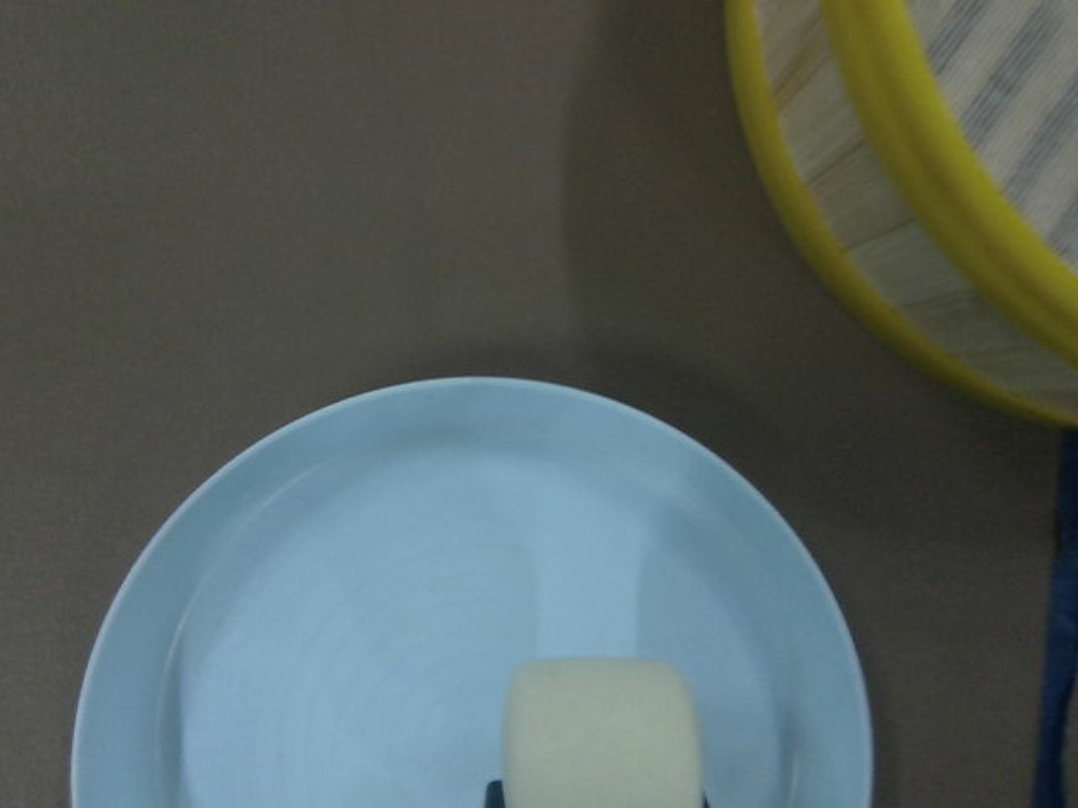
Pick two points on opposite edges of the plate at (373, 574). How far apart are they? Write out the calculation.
Physical size ≈ 16.2 cm
Opposite edges: (118, 592), (831, 592)
Size in the image = 831 - 118 = 713 px
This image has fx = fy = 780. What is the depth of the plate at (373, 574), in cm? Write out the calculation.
Distance from the camera = focal length * physical size / size in the image = 780 * 16.2 / 713 = 17.7 cm
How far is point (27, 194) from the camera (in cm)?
19.9
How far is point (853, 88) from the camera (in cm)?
14.5
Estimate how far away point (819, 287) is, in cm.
20.2
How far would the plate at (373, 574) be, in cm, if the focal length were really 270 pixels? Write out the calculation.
Distance from the camera = focal length * physical size / size in the image = 270 * 16.2 / 713 = 6.1 cm
